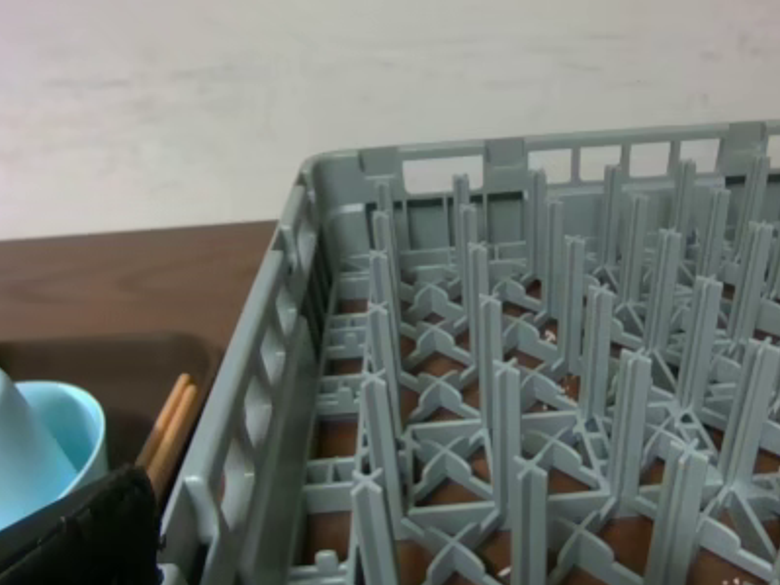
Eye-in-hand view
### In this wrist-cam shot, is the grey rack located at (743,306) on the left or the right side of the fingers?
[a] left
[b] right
[b] right

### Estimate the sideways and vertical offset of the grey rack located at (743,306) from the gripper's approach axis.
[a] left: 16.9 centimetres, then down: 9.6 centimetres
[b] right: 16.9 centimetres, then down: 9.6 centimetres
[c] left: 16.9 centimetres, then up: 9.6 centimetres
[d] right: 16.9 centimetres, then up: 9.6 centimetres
[b] right: 16.9 centimetres, then down: 9.6 centimetres

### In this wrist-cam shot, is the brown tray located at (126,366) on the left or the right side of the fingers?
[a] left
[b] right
[a] left

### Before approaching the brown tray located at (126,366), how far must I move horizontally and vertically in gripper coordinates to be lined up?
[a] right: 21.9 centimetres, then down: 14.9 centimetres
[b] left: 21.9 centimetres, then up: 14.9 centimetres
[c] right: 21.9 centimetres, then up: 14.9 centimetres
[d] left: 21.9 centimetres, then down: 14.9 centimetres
[d] left: 21.9 centimetres, then down: 14.9 centimetres

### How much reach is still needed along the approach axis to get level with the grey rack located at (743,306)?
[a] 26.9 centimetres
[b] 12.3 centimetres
[a] 26.9 centimetres

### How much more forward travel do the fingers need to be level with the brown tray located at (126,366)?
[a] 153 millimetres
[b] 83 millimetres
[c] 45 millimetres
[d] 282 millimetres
[d] 282 millimetres

